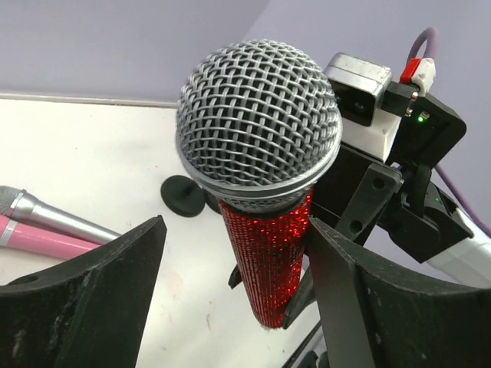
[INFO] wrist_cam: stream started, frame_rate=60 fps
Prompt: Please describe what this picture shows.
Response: A large microphone is held near black robotic gripper parts above a white surface, with other long, slender objects at the left edge.

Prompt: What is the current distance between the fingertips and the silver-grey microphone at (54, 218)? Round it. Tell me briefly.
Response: About 43 cm straight-line.

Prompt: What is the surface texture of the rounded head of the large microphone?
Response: A woven metal mesh

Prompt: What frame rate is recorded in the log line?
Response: 60 fps

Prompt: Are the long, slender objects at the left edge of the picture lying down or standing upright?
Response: Lying down

